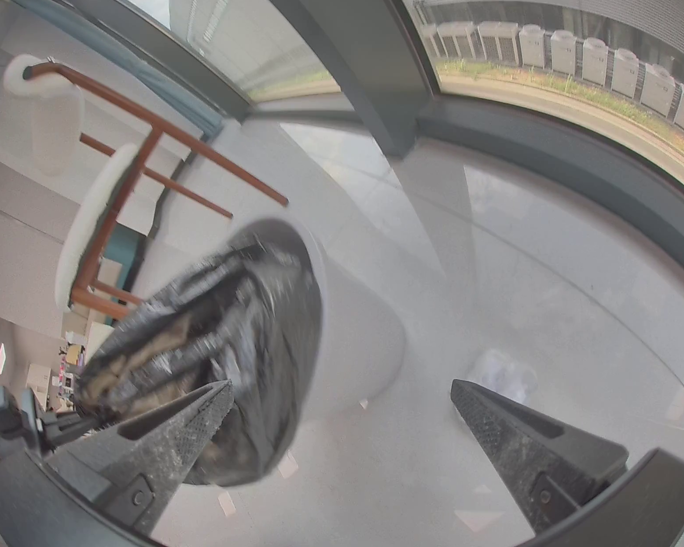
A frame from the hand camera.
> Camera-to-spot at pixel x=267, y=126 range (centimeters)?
103.2 cm
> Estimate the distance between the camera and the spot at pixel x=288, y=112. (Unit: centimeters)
86.0 cm
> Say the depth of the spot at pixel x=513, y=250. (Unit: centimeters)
28.6 cm
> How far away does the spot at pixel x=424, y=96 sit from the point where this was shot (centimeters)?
37.8 cm
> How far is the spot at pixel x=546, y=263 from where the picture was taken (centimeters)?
25.3 cm
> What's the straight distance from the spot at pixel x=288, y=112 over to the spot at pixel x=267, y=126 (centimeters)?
23.7 cm
